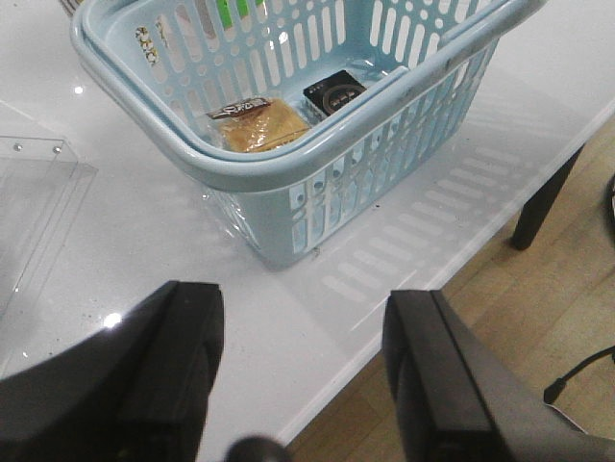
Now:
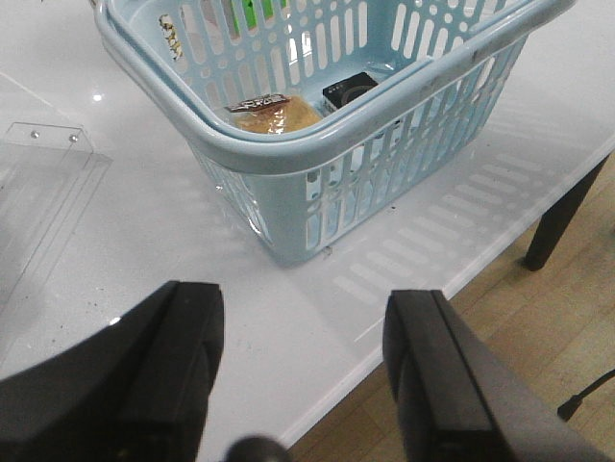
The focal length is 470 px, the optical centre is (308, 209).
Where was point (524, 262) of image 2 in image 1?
[511, 242]
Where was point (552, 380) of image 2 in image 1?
[541, 356]
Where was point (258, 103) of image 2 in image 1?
[240, 108]
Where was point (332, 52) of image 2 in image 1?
[310, 51]
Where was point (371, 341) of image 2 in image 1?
[361, 338]
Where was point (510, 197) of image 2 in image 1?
[491, 190]
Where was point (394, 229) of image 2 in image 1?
[379, 227]
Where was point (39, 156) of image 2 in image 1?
[24, 168]
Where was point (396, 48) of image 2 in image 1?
[375, 44]
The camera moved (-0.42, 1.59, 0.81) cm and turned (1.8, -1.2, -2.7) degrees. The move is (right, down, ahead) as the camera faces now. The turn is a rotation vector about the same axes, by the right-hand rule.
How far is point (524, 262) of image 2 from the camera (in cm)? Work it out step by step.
Same point in image 1: (511, 242)
Lens distortion: small
Without the rotation = (511, 242) rotated by (-1.8, 1.2, 2.7) degrees = (521, 267)
Parallax in y = 267 - 262 = 5 px, too small to triangulate
Depth by eye ≈ 128.7 cm
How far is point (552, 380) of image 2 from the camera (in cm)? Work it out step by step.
Same point in image 1: (541, 356)
Lens distortion: small
Without the rotation = (541, 356) rotated by (-1.8, 1.2, 2.7) degrees = (548, 385)
Parallax in y = 385 - 380 = 5 px, too small to triangulate
Depth by eye ≈ 110.7 cm
